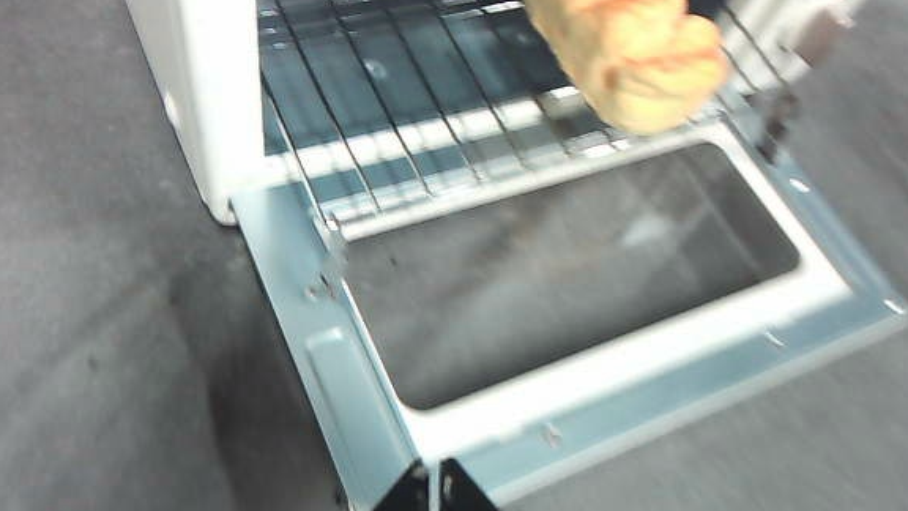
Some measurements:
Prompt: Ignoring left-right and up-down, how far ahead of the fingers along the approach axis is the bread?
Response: 22.3 centimetres

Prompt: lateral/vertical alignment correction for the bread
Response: right by 7.9 centimetres, then up by 7.6 centimetres

